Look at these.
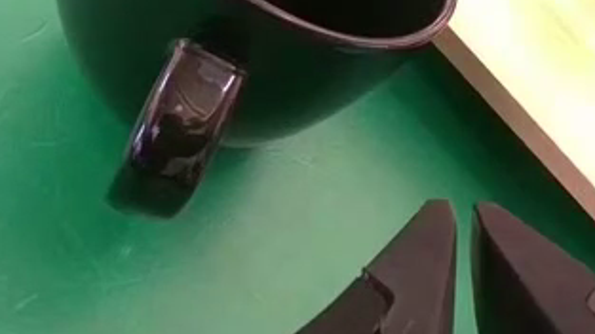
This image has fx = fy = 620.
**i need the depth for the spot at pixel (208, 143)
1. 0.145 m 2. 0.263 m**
1. 0.145 m

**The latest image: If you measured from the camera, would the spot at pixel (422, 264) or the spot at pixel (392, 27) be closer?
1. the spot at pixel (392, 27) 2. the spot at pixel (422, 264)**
2. the spot at pixel (422, 264)

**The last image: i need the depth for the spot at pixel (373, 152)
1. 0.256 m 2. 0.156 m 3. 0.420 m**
1. 0.256 m

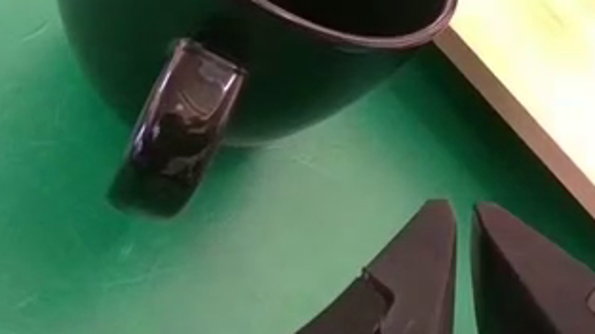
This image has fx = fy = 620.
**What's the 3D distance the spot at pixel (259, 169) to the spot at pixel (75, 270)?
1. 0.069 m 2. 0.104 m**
1. 0.069 m

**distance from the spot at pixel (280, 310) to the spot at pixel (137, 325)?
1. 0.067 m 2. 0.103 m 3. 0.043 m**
3. 0.043 m

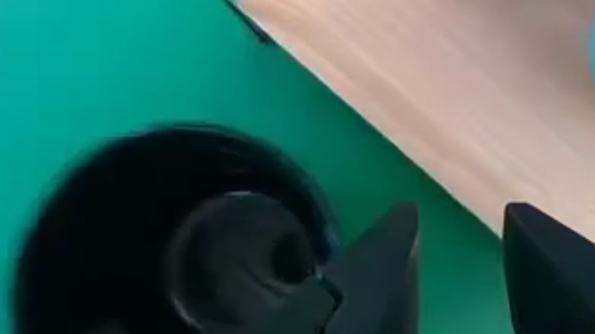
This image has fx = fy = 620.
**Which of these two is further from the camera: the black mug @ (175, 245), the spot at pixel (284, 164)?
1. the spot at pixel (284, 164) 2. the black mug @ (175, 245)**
2. the black mug @ (175, 245)

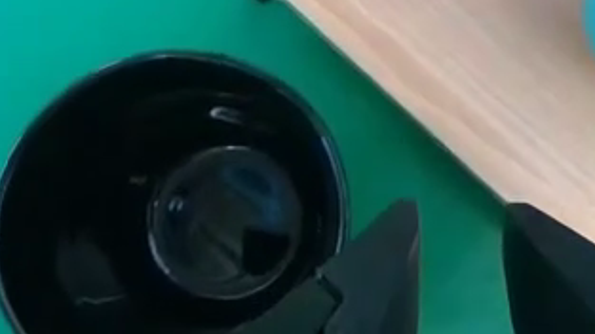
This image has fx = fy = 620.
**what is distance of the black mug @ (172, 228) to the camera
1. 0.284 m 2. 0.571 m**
1. 0.284 m

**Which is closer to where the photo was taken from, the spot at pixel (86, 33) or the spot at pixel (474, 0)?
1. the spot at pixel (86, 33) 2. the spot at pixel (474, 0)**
2. the spot at pixel (474, 0)

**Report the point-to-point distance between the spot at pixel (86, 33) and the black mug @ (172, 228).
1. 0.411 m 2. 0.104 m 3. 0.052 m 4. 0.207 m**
2. 0.104 m

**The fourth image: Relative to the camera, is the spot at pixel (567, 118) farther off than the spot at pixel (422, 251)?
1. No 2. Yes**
1. No

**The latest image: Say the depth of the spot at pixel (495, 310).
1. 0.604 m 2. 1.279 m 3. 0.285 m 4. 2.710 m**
3. 0.285 m

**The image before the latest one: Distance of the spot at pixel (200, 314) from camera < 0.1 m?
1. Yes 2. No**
2. No

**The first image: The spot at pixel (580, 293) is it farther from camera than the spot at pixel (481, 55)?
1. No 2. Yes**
1. No

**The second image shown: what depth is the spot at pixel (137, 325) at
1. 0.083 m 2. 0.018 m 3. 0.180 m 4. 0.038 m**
3. 0.180 m

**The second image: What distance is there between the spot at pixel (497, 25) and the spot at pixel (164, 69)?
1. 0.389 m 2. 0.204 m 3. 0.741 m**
2. 0.204 m

